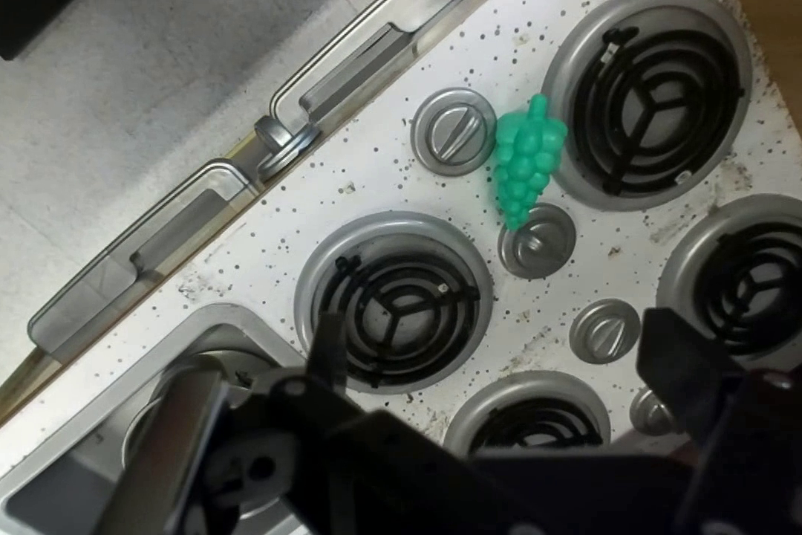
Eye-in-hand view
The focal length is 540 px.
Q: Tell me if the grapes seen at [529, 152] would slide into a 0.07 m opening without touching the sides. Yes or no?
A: yes
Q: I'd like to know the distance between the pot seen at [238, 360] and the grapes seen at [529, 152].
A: 0.251 m
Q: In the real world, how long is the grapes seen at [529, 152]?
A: 0.084 m
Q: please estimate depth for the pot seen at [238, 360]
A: 0.400 m
